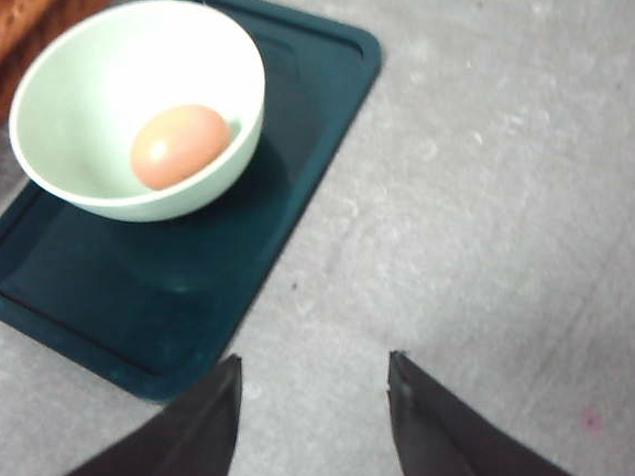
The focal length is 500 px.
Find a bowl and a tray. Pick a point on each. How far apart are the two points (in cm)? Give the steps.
Bowl: pixel (141, 58), depth ≈ 29.9 cm
Tray: pixel (143, 303), depth ≈ 27.5 cm
Gap in the image plane ≈ 14.4 cm
Depth gap = 29.9 - 27.5 = 2.4 cm
Straight-line distance = sqrt(gap in the image plane^2 + depth gap^2) = sqrt(14.4^2 + 2.4^2) = 14.6 cm
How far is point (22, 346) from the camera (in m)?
0.274
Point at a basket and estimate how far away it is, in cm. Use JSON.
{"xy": [3, 24], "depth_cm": 28.8}
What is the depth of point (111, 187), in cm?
29.1
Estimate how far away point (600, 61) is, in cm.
32.1
